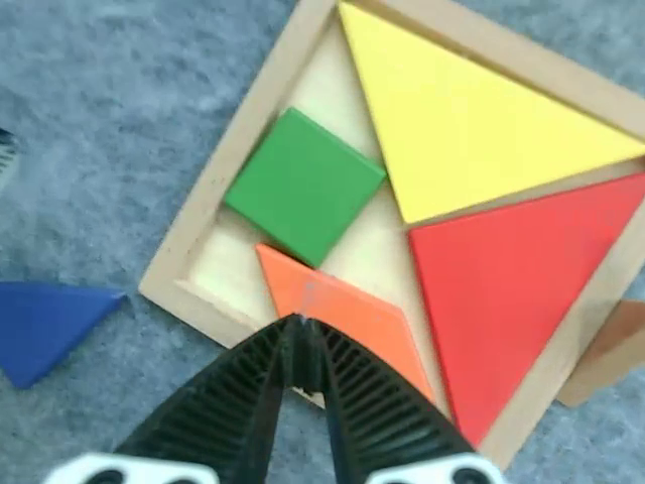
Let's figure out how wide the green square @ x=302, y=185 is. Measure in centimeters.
About 3.6 centimeters.
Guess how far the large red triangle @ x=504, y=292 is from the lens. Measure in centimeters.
About 12.7 centimeters.
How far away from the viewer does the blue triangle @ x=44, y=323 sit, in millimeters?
About 144 millimeters.
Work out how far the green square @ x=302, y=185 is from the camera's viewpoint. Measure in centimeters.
About 13.2 centimeters.
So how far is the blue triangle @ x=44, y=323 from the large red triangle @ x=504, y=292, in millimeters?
About 140 millimeters.
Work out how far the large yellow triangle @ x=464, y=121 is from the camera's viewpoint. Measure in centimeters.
About 12.7 centimeters.
